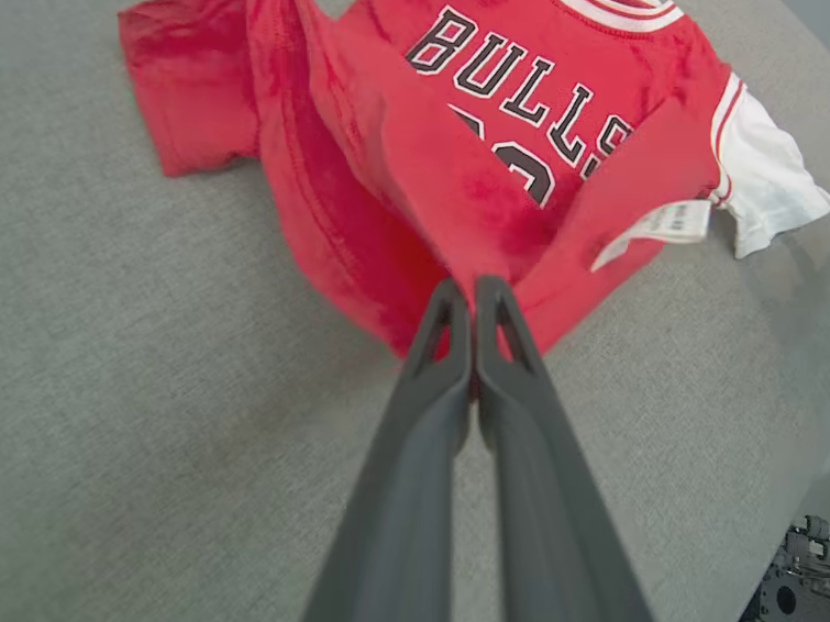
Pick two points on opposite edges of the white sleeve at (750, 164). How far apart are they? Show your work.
Physical span ≈ 8.8 cm
Endpoints: (725, 119), (786, 230)
Span in the image = √((786 − 725)² + (230 − 119)²) = 127 px
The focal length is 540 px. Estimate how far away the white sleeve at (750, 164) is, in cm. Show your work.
Distance = focal length × physical span ÷ span in the image = 540 × 8.8 ÷ 127 = 37.4 cm
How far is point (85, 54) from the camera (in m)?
0.269
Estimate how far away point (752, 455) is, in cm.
31.4
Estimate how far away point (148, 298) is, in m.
0.226
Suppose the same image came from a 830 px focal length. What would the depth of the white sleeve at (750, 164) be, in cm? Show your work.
Distance = focal length × physical span ÷ span in the image = 830 × 8.8 ÷ 127 = 57.5 cm
